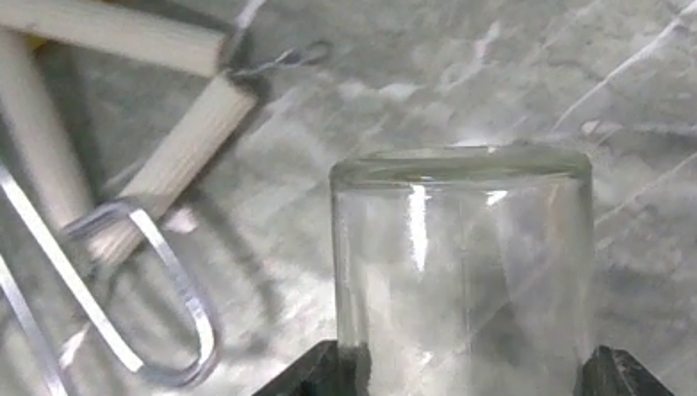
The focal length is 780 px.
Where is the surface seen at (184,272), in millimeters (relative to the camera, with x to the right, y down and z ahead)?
(-38, 18, 197)

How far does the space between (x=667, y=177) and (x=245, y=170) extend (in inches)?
4.02

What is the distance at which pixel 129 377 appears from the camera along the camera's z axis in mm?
215

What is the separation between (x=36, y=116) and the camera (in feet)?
0.68

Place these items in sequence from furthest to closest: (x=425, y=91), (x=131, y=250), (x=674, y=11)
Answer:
(x=131, y=250)
(x=425, y=91)
(x=674, y=11)

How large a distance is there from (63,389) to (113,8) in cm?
10.0

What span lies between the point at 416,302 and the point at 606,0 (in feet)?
0.31

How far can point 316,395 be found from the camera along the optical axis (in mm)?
117

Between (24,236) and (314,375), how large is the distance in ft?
0.42

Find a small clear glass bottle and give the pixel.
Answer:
(460,273)

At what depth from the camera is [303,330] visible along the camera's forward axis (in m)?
0.20

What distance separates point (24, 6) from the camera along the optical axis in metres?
0.20

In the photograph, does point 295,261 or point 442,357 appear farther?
point 295,261

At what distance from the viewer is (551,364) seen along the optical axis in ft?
0.38

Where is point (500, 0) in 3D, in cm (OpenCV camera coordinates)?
(3.5, -4.5, 17.8)

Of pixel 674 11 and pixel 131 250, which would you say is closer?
pixel 674 11

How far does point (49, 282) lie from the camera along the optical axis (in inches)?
8.75

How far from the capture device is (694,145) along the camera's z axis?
16.2cm
